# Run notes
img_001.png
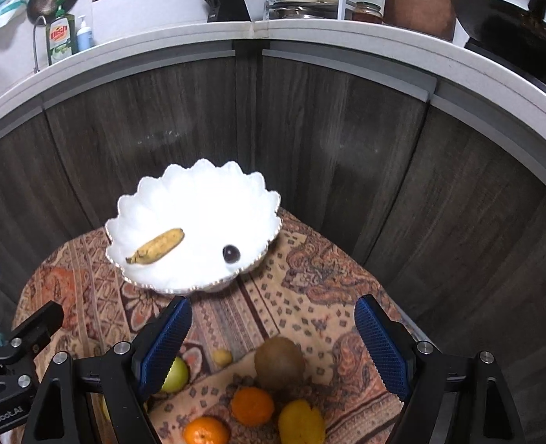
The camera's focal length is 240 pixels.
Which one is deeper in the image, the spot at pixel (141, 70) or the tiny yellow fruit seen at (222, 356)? spot at pixel (141, 70)
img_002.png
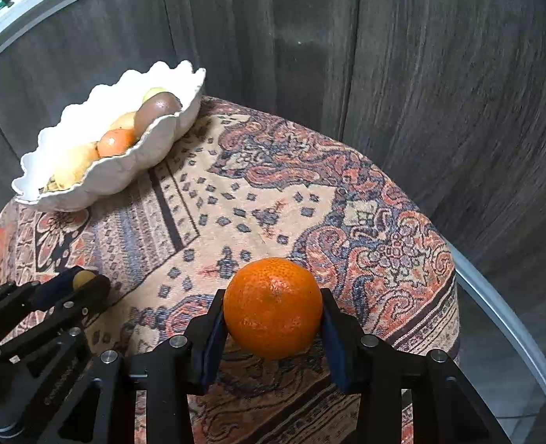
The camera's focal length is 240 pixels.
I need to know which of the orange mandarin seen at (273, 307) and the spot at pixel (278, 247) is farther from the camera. spot at pixel (278, 247)
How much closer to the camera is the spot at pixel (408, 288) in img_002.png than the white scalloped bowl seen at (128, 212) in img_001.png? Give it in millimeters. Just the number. 222
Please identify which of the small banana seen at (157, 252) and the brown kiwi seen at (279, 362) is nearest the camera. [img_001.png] brown kiwi
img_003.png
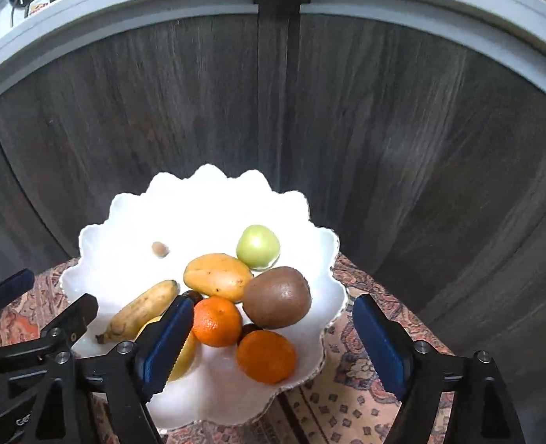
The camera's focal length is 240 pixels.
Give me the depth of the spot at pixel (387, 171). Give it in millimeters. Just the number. 246
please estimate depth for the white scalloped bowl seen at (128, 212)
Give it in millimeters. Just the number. 261
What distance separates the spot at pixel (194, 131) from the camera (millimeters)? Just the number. 333
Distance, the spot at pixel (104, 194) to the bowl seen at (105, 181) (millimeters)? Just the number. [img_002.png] 29
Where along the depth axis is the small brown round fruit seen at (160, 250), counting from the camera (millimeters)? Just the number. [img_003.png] 264
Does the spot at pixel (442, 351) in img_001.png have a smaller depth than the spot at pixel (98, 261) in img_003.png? No.
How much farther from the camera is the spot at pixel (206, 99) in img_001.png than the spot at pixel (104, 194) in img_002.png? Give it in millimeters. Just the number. 259
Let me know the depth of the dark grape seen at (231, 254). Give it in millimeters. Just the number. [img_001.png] 352
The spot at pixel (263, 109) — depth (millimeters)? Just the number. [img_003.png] 371
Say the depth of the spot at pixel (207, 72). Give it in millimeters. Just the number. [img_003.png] 281
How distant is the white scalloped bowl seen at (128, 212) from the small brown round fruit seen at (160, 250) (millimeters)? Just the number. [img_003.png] 64
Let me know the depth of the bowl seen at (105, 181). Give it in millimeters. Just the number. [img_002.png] 172
